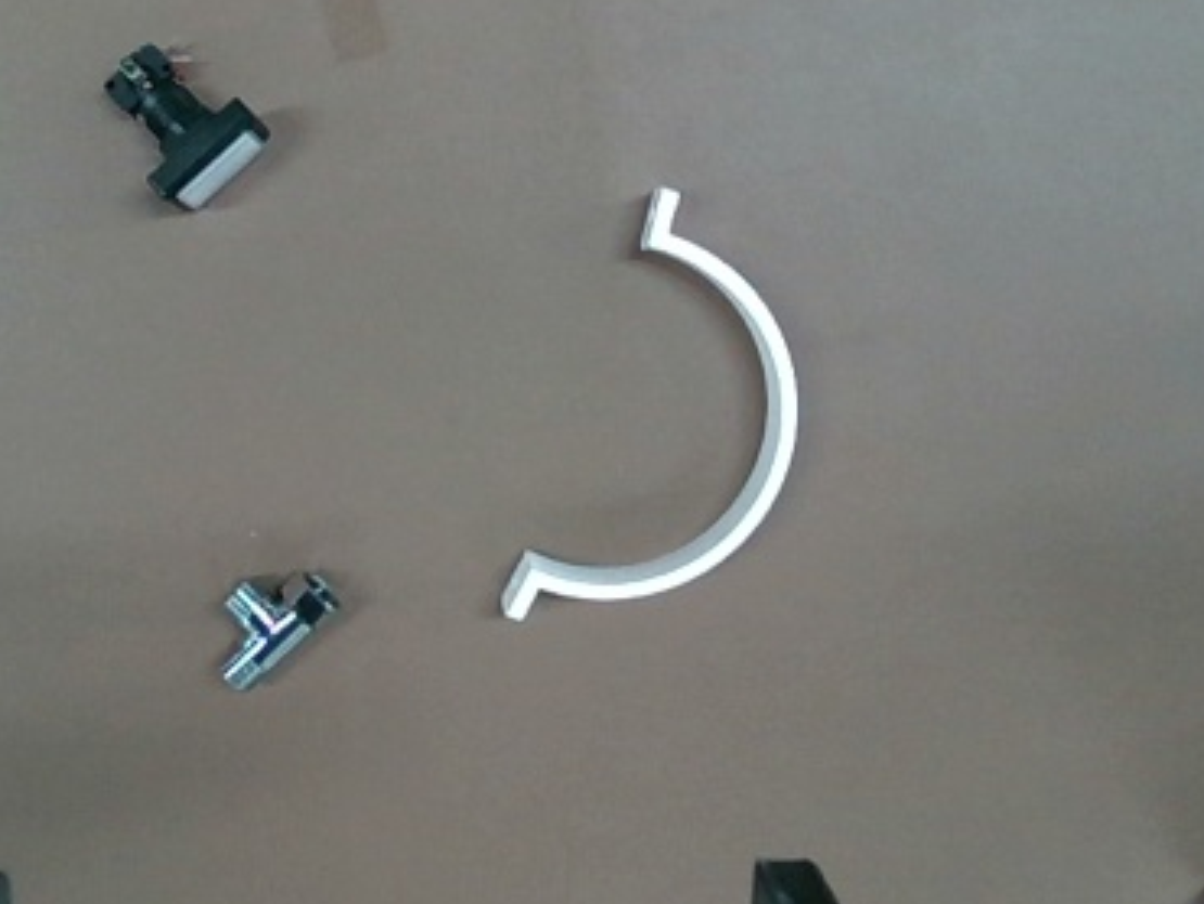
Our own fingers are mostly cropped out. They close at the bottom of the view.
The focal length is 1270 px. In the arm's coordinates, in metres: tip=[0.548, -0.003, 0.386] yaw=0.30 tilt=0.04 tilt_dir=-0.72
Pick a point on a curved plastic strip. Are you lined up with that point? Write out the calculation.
Curved plastic strip: pixel (593, 583)
Where the gripper would land: (426, 452)
Gap right in the image ≈ 0.071 m
Gap up in the image ≈ -0.058 m
Image right, in the arm's axes = (cos(yaw), sin(yaw)) = (cos(0.30), sin(0.30)) = (0.955, 0.296)
Image up, in the arm's axes = (-sin(yaw), cos(yaw)) = (-0.296, 0.955)
Move = gap right × image right + gap up × image up = 0.071 × (0.955, 0.296) + (-0.058) × (-0.296, 0.955) = (0.085, -0.034) m
New position = tip + move = (0.548, -0.003) + (0.085, -0.034) = (0.633, -0.037) m
Length of the move = √(0.085² + (-0.034)²) = 0.092 m
Lined up (within 0.02 m)? 0.092 ≥ 0.02, so no
